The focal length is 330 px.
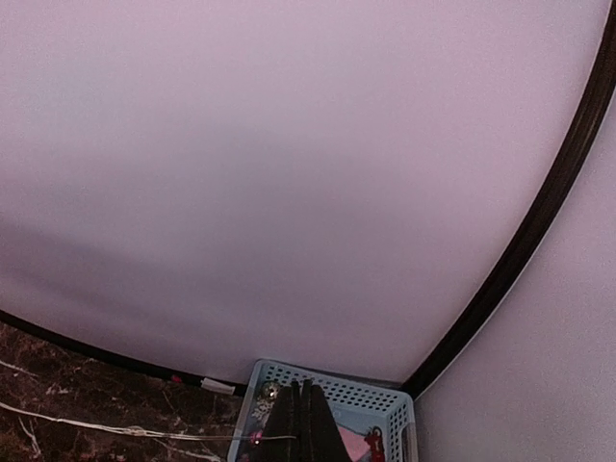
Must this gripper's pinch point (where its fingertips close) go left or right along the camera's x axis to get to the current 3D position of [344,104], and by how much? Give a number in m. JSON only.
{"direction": "right", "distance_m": 0.048}

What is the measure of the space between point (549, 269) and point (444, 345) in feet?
0.774

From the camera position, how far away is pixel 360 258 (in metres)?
0.440

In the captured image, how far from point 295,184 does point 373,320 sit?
26.0 centimetres

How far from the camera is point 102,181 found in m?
0.371

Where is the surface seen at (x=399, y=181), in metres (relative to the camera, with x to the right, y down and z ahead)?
(0.122, -0.061, 0.383)

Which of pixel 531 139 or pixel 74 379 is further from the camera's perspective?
pixel 74 379

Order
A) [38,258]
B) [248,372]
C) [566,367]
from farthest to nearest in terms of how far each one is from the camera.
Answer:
[248,372] > [38,258] > [566,367]

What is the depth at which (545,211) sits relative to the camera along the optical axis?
37.4 cm

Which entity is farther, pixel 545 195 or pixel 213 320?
pixel 213 320

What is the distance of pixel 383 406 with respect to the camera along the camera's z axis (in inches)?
22.08

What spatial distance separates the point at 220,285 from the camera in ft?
1.510

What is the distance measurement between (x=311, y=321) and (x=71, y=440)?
444 mm

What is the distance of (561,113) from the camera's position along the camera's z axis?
0.326 metres

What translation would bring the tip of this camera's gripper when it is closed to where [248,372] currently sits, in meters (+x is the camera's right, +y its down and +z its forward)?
(-0.093, 0.208, 0.473)

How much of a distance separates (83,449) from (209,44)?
58.8 centimetres

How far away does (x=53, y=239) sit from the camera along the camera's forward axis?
0.413 meters

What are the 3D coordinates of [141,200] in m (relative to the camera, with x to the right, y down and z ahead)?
(-0.201, -0.040, 0.388)

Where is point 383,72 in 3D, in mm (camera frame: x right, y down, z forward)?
(90, -170, 317)

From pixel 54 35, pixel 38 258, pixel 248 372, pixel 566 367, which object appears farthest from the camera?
pixel 248 372

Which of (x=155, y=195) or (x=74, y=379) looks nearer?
(x=155, y=195)

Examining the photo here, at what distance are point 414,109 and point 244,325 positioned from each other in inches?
15.49

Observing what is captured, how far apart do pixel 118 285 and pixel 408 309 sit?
0.458 metres

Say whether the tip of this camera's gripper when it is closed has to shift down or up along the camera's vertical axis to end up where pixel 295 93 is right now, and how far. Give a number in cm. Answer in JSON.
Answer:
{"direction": "up", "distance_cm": 19.8}

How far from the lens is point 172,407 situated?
483 millimetres

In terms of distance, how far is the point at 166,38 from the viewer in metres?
0.290

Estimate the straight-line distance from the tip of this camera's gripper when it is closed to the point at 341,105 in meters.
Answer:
0.310
